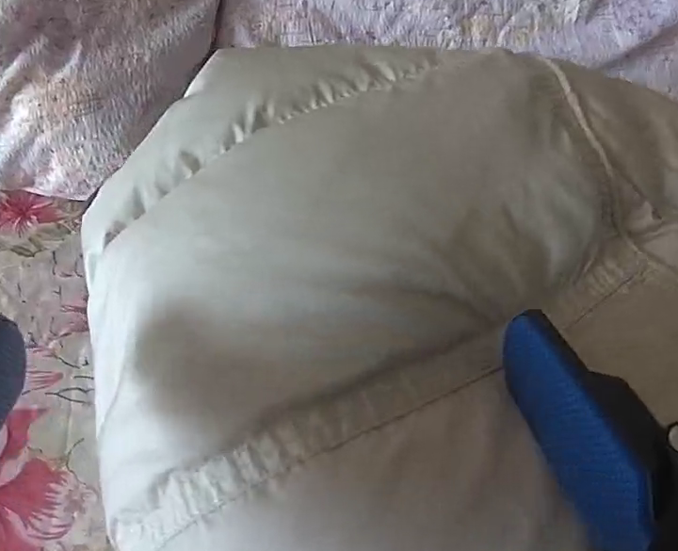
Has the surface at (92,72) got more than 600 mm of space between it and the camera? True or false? false
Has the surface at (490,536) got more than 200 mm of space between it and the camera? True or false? false
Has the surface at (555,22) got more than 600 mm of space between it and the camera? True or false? false
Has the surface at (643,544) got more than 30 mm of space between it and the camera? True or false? true
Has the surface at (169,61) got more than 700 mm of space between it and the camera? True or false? false
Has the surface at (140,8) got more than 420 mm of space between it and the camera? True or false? false
